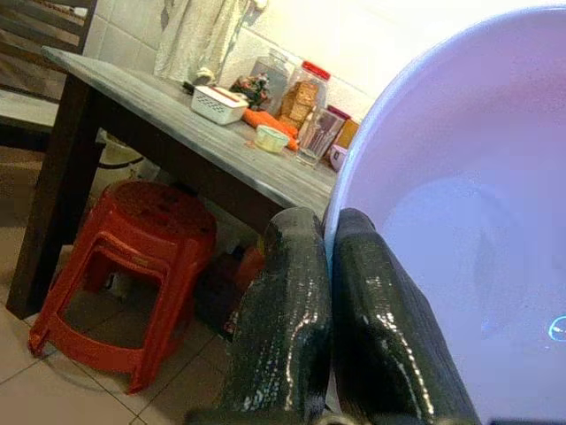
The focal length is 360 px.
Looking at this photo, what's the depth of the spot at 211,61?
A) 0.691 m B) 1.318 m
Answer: B
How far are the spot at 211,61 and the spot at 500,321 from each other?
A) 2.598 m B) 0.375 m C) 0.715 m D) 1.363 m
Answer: D
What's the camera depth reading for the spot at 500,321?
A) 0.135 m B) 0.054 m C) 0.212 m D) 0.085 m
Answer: A
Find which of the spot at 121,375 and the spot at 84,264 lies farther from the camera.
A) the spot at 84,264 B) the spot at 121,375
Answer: B
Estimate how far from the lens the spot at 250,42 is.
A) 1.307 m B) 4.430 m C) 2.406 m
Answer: A
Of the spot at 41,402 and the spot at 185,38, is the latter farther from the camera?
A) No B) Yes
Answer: B
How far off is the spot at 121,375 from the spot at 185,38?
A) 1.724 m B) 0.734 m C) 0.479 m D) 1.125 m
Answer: D
